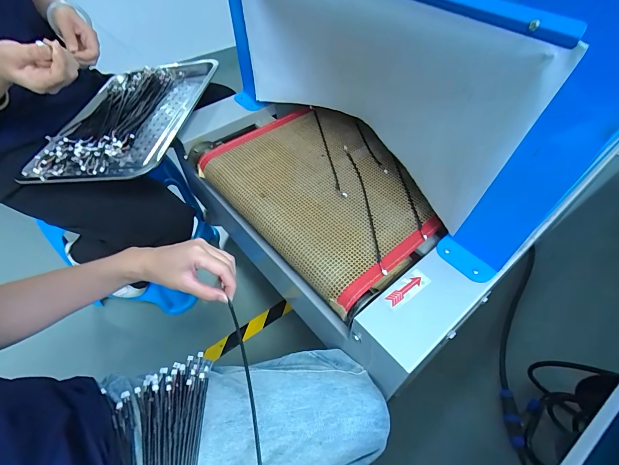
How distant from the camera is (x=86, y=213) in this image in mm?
623

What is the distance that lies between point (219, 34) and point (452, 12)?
578 mm

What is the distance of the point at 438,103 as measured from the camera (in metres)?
0.421

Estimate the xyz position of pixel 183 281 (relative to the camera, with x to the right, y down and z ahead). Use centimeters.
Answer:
(-14.2, 5.5, 36.7)

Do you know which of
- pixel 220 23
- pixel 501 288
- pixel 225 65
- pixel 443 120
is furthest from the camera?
pixel 501 288

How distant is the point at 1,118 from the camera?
62.0cm

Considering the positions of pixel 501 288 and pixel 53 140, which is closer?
pixel 53 140

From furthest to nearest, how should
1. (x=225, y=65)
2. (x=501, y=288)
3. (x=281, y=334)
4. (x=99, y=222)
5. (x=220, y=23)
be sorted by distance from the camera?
(x=501, y=288)
(x=281, y=334)
(x=225, y=65)
(x=220, y=23)
(x=99, y=222)

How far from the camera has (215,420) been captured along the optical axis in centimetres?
37.9

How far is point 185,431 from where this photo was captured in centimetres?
36.7

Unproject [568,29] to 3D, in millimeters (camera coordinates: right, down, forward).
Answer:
(201, -157, 252)

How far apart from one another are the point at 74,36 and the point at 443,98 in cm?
71.1

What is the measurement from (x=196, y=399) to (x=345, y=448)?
18.6 cm

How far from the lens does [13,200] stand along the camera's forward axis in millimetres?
668

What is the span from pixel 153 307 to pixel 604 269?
166.2 centimetres

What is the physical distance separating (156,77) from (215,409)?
73.7cm

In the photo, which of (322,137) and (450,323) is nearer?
(450,323)

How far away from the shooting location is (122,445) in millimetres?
351

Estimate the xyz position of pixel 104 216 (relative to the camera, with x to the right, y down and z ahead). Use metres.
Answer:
(-0.391, -0.030, 0.620)

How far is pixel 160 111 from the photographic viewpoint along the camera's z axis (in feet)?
2.354

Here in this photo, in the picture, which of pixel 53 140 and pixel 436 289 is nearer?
pixel 436 289

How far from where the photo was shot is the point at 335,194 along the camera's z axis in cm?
53.6

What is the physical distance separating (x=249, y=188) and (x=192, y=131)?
0.658ft
